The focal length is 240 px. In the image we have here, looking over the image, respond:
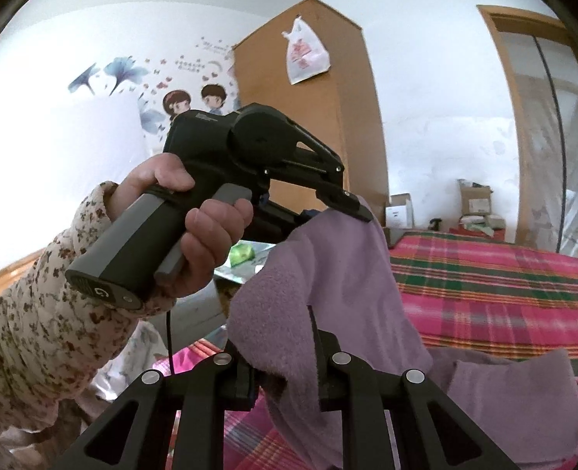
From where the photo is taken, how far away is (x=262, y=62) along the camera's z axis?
4.223 feet

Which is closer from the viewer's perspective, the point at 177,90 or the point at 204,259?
the point at 204,259

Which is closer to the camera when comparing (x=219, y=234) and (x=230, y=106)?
(x=219, y=234)

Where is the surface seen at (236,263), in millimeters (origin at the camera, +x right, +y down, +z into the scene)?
(-213, 115, 951)

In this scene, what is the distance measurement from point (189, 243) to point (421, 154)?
1.66m

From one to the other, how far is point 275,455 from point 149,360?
727 millimetres

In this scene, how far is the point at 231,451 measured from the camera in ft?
0.50

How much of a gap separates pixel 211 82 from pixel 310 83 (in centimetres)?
79.4

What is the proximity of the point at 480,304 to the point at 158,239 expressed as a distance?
0.45 metres

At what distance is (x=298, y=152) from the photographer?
17.5 cm

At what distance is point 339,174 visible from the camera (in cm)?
18.3

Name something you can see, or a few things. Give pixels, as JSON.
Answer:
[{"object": "purple garment", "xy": [325, 278]}]

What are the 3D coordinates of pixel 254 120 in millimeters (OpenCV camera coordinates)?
(-21, -71, 133)

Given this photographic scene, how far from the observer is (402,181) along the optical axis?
5.014ft

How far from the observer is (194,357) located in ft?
0.96

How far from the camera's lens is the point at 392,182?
1589 mm

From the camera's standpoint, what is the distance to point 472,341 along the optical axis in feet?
0.75

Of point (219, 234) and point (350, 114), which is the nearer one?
point (219, 234)
